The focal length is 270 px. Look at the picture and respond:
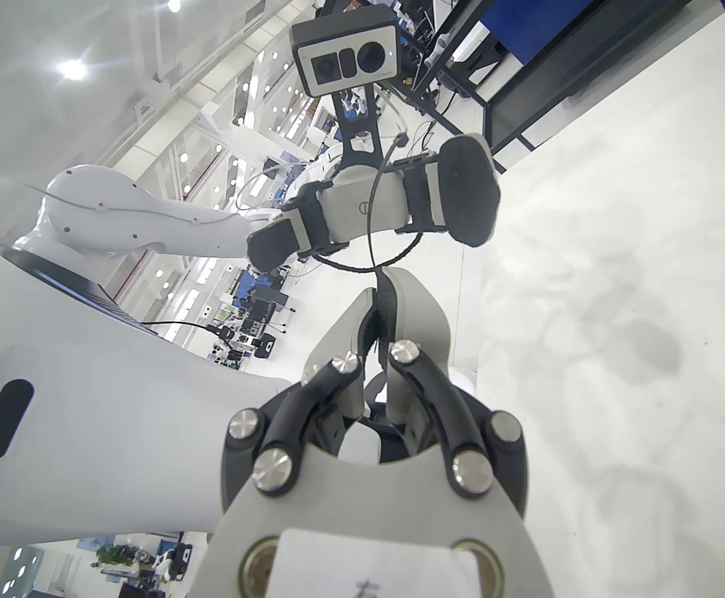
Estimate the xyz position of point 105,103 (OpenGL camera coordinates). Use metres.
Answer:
(-3.515, 2.414, -3.201)

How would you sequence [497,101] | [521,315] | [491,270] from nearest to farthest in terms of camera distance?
1. [521,315]
2. [491,270]
3. [497,101]

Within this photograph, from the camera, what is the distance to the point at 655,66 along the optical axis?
25.8 centimetres

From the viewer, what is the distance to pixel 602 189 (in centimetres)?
26.6

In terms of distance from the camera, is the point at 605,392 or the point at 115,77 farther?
the point at 115,77

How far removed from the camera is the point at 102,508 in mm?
235

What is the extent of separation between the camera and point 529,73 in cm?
85.6

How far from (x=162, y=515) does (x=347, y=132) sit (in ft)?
1.476

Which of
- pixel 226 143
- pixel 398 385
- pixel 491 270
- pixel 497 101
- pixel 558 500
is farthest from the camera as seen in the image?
pixel 226 143

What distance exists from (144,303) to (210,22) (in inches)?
186.68

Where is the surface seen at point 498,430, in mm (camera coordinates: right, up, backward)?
(33, -37, -68)

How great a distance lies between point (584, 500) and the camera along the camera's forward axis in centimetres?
18.1

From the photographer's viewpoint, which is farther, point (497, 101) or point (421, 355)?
point (497, 101)

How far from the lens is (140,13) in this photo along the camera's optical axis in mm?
2932

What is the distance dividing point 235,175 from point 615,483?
5710 mm

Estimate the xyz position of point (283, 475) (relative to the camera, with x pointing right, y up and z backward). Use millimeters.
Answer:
(-18, -39, -54)

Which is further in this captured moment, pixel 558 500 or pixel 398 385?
pixel 558 500

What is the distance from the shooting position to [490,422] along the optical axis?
0.231 feet

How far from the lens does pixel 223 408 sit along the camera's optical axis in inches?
13.41

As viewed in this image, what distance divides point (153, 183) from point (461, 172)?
17.550ft

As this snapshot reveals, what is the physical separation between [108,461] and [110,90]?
5.110 meters

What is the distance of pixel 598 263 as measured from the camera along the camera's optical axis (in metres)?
0.242

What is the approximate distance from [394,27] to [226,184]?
556.3 cm
